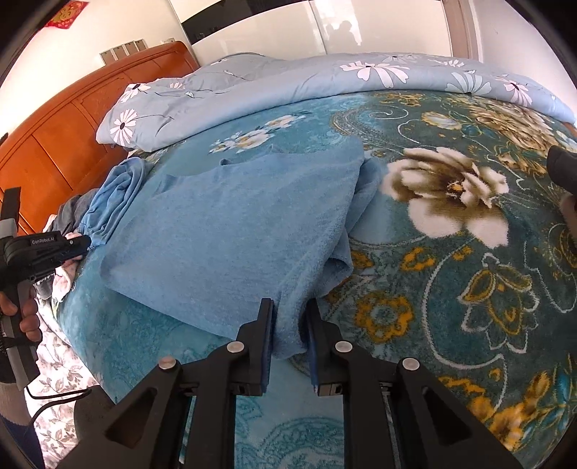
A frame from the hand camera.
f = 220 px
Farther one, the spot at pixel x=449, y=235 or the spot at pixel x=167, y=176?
Probably the spot at pixel x=167, y=176.
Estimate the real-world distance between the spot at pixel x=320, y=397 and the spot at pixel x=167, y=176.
Roughly 37.2 cm.
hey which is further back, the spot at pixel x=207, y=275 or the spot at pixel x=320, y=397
I think the spot at pixel x=207, y=275.
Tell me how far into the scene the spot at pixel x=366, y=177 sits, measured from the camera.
Maybe 20.5 cm.
